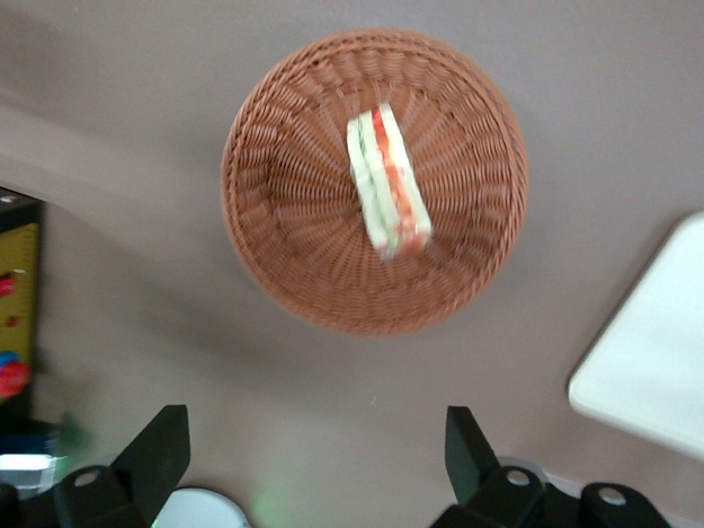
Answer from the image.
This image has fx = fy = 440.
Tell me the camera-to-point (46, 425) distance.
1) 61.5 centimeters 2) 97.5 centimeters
1
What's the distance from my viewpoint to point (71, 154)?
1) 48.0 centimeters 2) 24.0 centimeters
1
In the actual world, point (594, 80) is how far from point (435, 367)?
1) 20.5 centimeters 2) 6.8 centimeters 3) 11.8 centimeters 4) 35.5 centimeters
4
